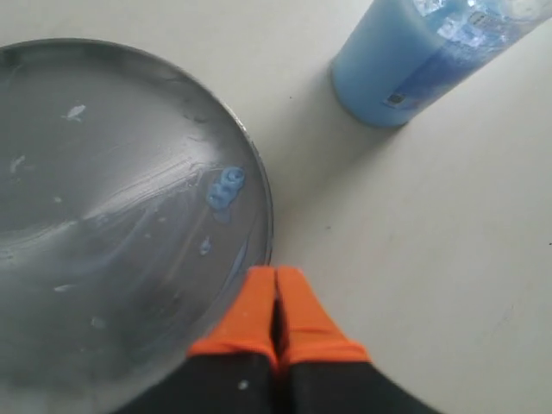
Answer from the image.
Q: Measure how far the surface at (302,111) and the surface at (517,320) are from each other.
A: Roughly 24.2 centimetres.
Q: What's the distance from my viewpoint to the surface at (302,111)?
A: Roughly 34.9 centimetres.
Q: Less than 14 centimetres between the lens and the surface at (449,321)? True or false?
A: False.
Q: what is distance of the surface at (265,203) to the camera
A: Roughly 31.2 centimetres.
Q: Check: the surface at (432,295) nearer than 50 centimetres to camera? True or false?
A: True.
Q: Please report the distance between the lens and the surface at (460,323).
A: Roughly 33.3 centimetres.
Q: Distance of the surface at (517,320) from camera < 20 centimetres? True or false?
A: False.
